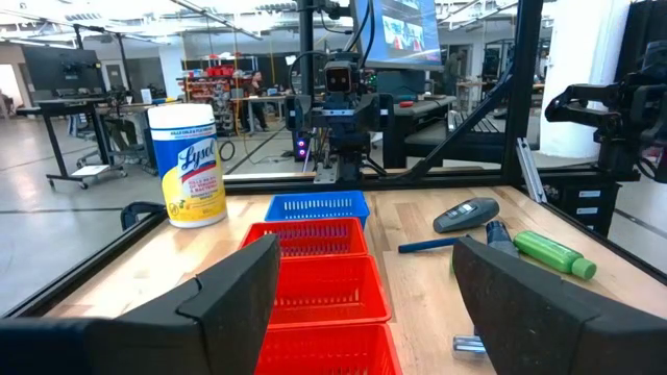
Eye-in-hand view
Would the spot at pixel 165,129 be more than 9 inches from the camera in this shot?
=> Yes
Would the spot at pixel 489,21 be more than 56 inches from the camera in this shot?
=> Yes
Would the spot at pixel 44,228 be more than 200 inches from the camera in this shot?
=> No
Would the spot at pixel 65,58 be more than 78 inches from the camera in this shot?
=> Yes
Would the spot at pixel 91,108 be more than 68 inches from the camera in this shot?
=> Yes
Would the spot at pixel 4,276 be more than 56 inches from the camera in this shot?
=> Yes
